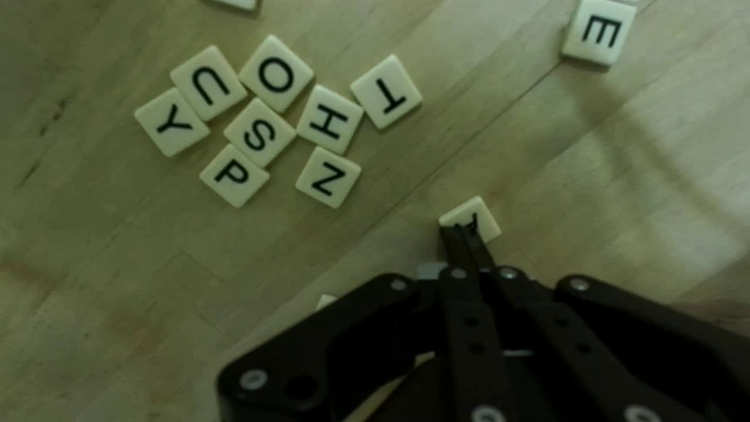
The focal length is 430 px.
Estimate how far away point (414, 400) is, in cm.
8.3
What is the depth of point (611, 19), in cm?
14.3
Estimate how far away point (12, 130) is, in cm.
15.1
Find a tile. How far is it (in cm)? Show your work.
Position in the image: (387, 92)
Endpoints: (371, 69), (403, 115)
Size in the image = √((403 - 371)² + (115 - 69)²) = 56 px
Actual size ≈ 1.9 cm
Depth = focal length × actual size / size in the image = 430 × 1.9 / 56 = 14.6 cm
